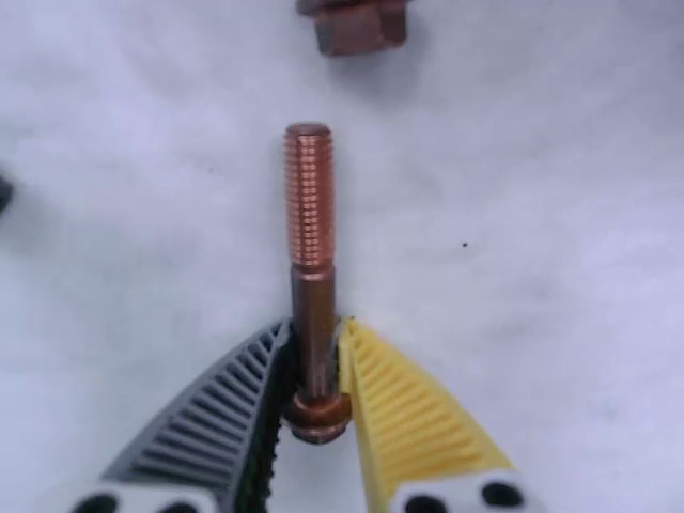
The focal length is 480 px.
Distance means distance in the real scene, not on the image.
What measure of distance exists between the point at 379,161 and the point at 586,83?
0.04 meters

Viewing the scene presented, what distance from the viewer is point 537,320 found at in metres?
0.12

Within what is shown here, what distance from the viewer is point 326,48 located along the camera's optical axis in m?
0.09

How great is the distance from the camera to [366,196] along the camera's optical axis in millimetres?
103

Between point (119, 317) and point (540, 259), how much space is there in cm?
9.8

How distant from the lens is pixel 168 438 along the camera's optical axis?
0.09 m

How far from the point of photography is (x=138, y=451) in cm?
8.4

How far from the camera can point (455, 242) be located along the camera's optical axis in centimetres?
10.7

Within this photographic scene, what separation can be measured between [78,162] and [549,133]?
9.4cm

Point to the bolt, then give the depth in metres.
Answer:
[307,203], 0.100 metres

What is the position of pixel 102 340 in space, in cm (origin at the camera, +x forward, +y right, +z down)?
(11.6, -5.5, 2.1)

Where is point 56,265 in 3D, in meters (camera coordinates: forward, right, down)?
(0.108, -0.061, 0.003)

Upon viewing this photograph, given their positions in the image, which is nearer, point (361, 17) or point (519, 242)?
point (361, 17)

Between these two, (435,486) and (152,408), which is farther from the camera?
(152,408)

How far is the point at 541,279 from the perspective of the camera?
112mm

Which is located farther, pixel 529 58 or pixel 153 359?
pixel 153 359

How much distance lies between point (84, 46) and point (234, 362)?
68mm

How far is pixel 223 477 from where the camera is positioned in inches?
3.16
